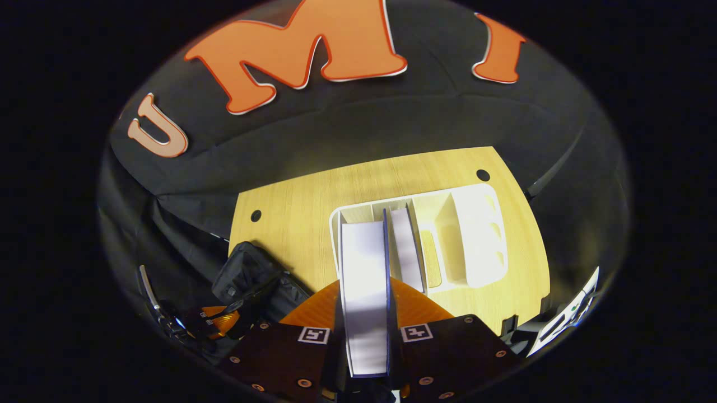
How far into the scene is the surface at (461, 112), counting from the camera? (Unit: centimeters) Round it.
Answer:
That's 37 cm.
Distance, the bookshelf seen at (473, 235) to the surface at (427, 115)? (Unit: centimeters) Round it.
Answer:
Estimated: 34 cm.
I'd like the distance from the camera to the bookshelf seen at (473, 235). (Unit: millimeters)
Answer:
Close to 308 mm.
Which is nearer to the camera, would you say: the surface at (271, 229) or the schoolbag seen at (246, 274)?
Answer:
The schoolbag seen at (246, 274).
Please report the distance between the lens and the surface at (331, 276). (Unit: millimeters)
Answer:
Roughly 472 mm from the viewpoint.
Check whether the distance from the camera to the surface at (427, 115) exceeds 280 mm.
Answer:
yes
